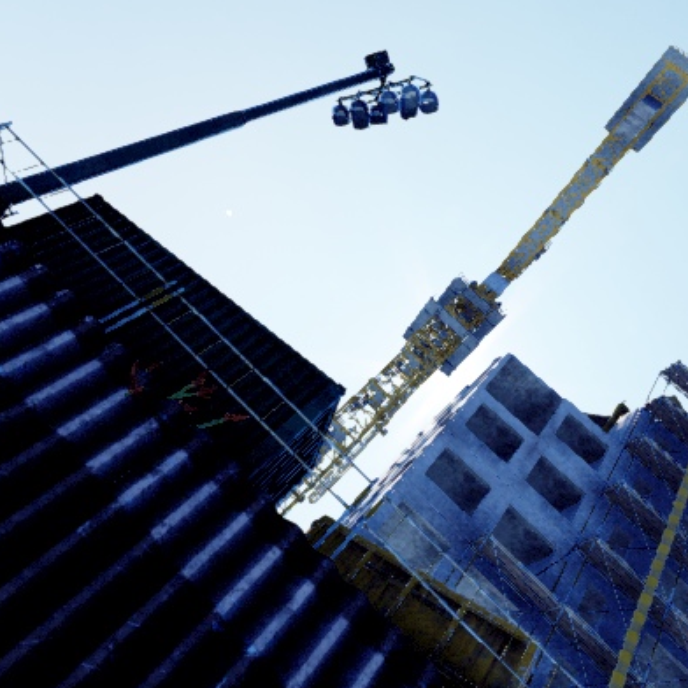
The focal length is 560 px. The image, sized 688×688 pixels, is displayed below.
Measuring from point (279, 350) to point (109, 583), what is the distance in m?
4.57

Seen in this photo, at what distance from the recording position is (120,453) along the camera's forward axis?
6.01 m

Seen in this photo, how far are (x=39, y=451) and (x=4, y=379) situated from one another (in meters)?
0.98

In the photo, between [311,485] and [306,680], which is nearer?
[306,680]

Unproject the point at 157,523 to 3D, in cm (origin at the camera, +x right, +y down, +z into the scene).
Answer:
(-195, 188, 573)

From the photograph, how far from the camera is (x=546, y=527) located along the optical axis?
2705 cm

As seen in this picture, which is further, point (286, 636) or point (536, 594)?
point (536, 594)

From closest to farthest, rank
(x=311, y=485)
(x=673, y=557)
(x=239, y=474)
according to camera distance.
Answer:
(x=239, y=474)
(x=673, y=557)
(x=311, y=485)

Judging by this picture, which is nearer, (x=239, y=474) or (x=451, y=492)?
(x=239, y=474)

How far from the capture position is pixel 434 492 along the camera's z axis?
25.9 m

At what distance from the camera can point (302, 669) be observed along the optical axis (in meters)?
5.41

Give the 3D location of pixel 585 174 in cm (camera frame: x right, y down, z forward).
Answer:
(2032, -1419, 4849)

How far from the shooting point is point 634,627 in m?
22.8

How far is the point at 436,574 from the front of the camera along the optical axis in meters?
23.6

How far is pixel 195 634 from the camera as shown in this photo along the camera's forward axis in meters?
5.25

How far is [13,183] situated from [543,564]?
90.7 feet

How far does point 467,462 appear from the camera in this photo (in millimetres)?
27618

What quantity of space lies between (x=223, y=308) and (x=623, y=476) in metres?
25.9

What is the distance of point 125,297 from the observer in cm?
901

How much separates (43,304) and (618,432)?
113 feet

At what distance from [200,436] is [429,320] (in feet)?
141

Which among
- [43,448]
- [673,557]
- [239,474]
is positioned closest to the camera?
[43,448]

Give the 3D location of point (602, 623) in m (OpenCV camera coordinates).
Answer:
(11.52, 12.55, 25.08)
